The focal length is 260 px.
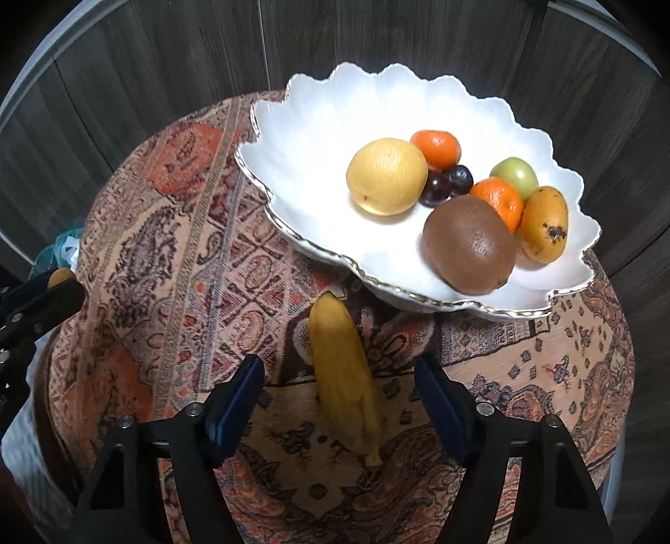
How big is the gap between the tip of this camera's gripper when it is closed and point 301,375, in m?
0.03

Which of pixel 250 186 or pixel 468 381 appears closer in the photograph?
pixel 468 381

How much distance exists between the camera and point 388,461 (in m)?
0.12

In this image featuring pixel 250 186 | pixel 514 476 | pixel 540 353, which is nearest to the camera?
pixel 514 476

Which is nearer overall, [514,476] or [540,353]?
[514,476]

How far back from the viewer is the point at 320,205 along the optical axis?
7.01 inches

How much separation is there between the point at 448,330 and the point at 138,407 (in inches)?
8.73

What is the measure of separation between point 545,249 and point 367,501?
0.19 metres

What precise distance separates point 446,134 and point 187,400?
27.9cm

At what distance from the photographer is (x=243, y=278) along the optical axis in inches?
6.69

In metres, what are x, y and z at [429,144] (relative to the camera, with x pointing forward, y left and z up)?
(0.181, -0.075, 0.118)

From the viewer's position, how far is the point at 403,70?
20.4cm

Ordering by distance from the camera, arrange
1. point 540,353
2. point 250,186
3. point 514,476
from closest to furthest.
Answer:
point 514,476 → point 540,353 → point 250,186

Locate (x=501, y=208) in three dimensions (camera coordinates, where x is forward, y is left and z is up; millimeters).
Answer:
(150, -115, 56)

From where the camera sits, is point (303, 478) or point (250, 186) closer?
point (303, 478)

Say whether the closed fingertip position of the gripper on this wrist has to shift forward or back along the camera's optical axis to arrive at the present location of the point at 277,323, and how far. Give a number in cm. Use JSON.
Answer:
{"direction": "forward", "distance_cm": 2.8}

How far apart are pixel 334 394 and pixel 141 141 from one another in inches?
22.44

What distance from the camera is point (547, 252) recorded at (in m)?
0.13

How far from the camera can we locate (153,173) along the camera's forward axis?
0.22 m

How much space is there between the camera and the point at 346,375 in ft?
0.41

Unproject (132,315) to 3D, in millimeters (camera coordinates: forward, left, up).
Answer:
(153, 160, -21)

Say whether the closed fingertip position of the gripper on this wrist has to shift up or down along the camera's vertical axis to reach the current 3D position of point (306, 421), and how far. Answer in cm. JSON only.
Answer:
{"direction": "down", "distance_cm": 4.0}

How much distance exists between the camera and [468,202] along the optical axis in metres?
0.13

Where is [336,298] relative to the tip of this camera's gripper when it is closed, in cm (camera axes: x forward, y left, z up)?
(1.9, 0.2, 3.0)

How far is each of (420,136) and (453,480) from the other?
258mm

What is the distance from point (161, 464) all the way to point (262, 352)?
4.47 inches

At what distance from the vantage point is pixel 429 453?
4.91 inches
